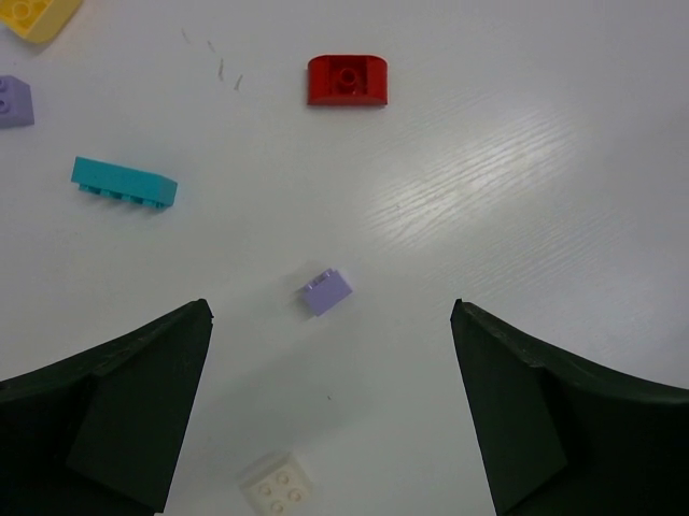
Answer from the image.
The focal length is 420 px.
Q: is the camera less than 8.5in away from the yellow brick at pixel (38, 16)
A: nope
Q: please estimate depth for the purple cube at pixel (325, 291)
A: 12.1in
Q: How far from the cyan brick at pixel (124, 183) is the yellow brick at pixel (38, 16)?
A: 5.7in
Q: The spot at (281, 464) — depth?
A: 12.7in
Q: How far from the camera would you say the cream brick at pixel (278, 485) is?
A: 12.5in
